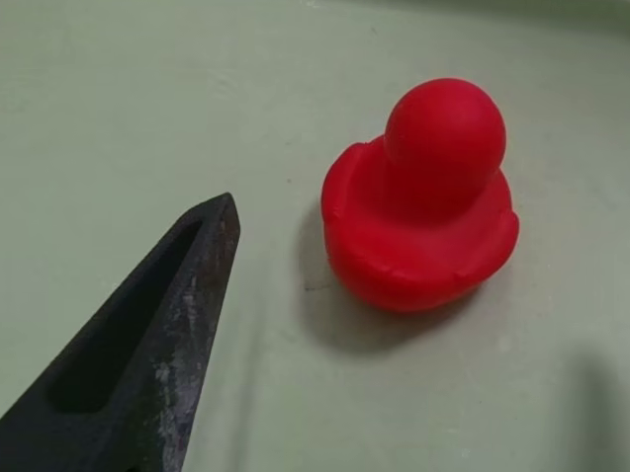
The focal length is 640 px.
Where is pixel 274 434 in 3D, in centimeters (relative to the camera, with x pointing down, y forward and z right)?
(4.2, 13.8, -0.8)

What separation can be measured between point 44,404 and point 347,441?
0.072m

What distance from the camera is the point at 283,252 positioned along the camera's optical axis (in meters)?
0.161

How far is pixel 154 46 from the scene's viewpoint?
0.646 feet

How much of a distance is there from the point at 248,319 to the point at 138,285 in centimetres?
5.5

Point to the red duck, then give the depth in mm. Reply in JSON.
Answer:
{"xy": [420, 226], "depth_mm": 136}

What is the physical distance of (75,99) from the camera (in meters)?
0.186

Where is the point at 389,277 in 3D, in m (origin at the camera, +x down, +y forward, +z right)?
(0.009, 0.132, 0.016)

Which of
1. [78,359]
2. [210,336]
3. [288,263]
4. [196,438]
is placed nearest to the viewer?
[78,359]

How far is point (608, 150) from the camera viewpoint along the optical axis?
176mm

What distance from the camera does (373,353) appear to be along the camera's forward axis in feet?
0.482

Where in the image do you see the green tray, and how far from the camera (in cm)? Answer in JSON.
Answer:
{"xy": [44, 127], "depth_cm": 18.1}

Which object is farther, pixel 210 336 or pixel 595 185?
pixel 595 185

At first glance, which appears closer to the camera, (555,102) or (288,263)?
(288,263)

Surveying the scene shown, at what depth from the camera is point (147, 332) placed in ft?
0.300

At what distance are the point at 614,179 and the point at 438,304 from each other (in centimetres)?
7.3

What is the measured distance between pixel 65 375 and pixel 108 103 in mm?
117

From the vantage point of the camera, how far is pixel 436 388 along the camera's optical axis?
0.465ft

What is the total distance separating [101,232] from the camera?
0.164 meters
